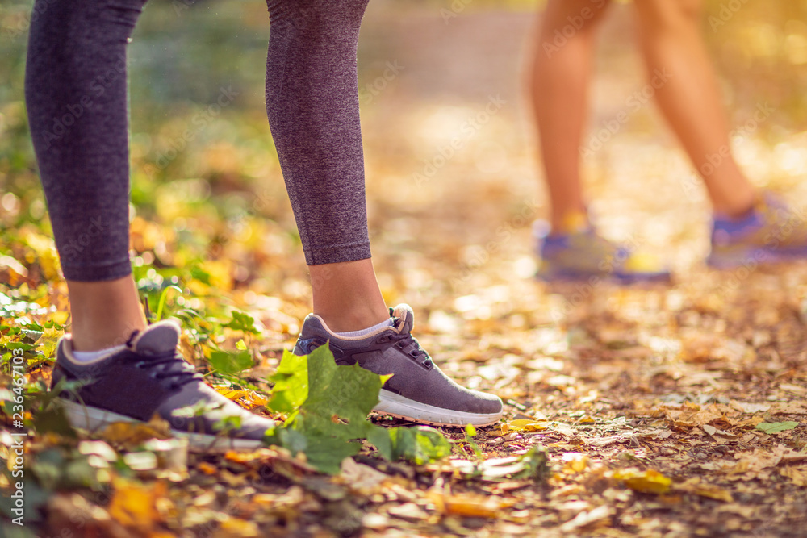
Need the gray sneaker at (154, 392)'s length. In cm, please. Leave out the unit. 24.7
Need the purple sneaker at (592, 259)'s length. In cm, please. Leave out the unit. 26.7
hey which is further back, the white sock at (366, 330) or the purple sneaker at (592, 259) purple sneaker
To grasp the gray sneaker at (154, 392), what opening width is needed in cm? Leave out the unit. 11.0
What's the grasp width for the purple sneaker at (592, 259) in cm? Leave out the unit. 9.4
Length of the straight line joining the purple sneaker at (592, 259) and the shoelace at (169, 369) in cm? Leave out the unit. 117.0
